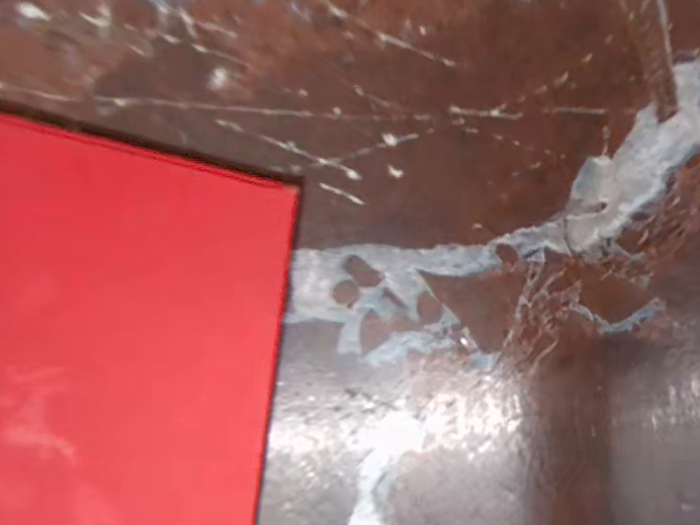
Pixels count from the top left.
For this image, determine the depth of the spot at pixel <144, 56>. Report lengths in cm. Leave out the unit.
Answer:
13
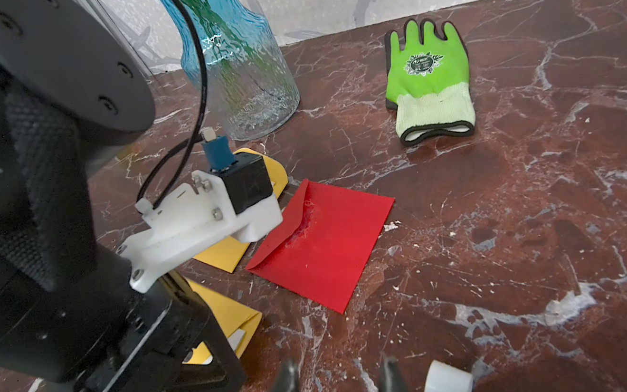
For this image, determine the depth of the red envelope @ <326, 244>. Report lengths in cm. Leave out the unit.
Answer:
29
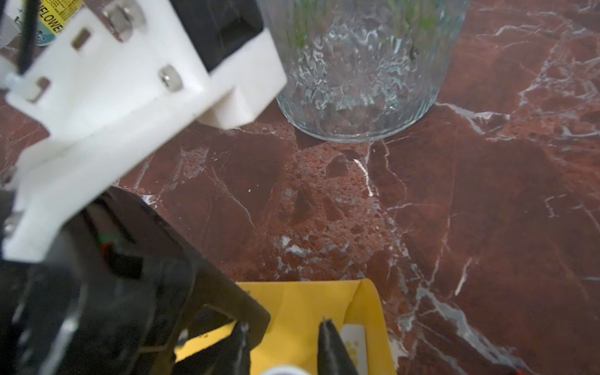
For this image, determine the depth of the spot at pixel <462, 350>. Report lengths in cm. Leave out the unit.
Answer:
13
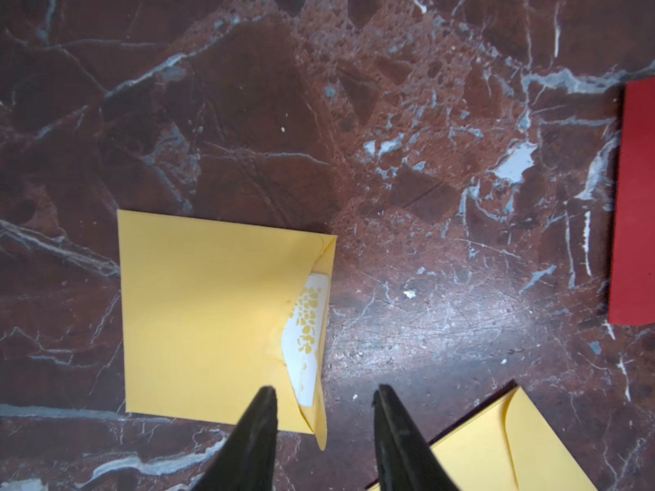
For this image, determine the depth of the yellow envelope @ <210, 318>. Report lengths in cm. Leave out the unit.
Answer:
15
